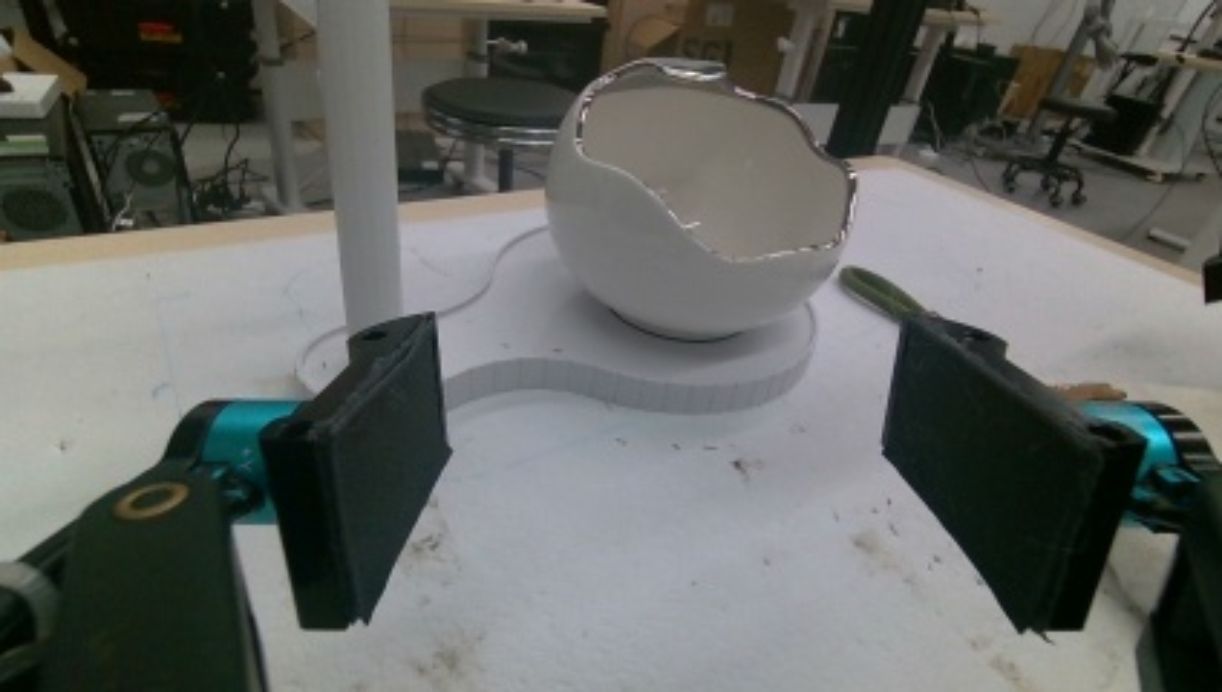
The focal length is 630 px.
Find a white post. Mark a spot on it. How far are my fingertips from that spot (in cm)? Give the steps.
Where the fingertips would meet: at (664, 387), depth ≈ 11.4 cm
White post: at (361, 214), depth ≈ 20.4 cm
Forward = object depth − fingertip depth = 20.4 − 11.4 = 9.0 cm
Right of the fingertips ≈ -9.1 cm
Down from the fingertips ≈ -5.1 cm
Distance = √(forward² + right² + down²) = √(9.0² + (-9.1)² + (-5.1)²) = 13.8 cm
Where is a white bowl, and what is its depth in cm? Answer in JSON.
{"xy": [701, 194], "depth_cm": 33.7}
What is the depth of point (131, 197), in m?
1.335
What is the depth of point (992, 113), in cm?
355.1
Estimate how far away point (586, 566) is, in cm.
19.5
